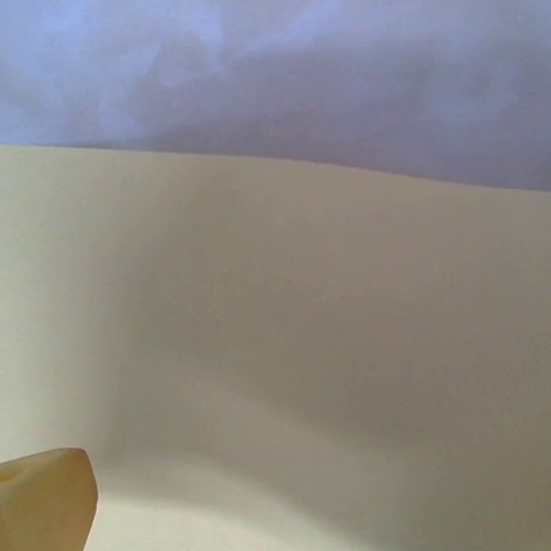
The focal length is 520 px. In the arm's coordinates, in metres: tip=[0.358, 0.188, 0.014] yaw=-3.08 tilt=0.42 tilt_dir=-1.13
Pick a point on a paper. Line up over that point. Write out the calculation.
Paper: at (321, 327)
Spot straight below the gripper: (356, 463)
Offset right in the image: about -0.005 m
Offset up in the image: about 0.025 m
Image right, in the arm's axes = (cos(yaw), sin(yaw)) = (cos(-3.08), sin(-3.08)) = (-0.998, -0.062)
Image up, in the arm's axes = (-sin(yaw), cos(yaw)) = (0.062, -0.998)
Move = offset right * image right + offset up * image up = -0.005 * (-0.998, -0.062) + 0.025 * (0.062, -0.998) = (0.007, -0.025) m
New position = tip + move = (0.358, 0.188) + (0.007, -0.025) = (0.365, 0.163) m
Distance to move = sqrt(0.007^2 + (-0.025)^2) = 0.026 m
Already lined up (within 0.02 m)? 0.026 >= 0.02, so no
